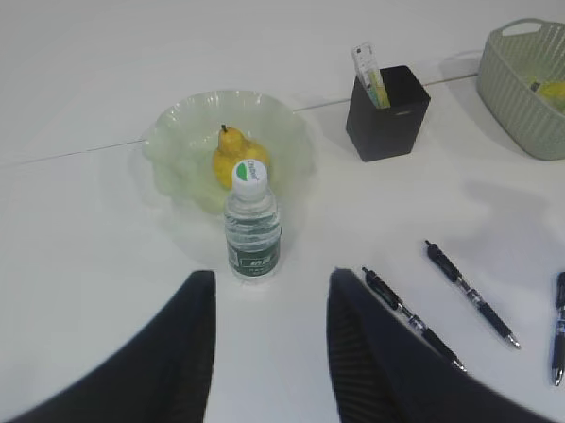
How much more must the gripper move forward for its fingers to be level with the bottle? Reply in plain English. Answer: For the fingertips to be even with the bottle, the arm must advance 298 mm.
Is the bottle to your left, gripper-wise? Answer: yes
